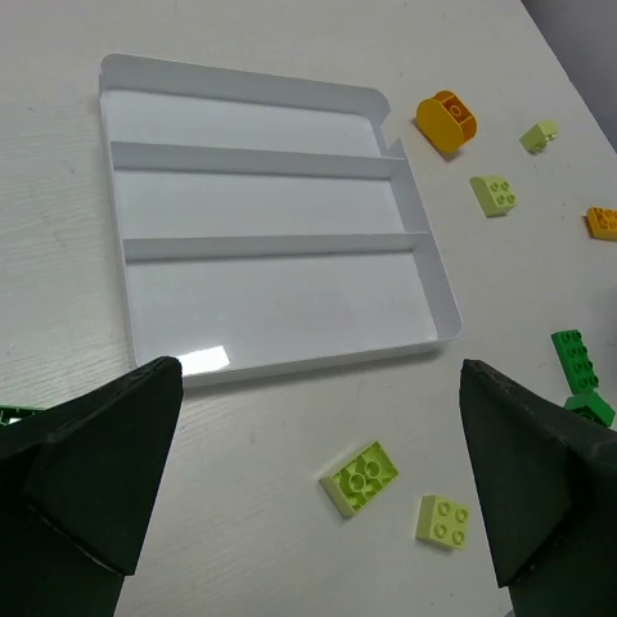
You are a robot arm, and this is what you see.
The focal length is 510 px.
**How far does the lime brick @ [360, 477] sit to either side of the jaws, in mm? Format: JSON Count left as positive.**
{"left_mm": -22}

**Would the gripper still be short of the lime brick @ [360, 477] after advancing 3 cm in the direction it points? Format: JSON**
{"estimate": true}

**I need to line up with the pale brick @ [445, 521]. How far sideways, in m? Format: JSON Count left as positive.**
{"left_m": -0.087}

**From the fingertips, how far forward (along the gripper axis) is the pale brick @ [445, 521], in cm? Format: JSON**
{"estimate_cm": 3.7}

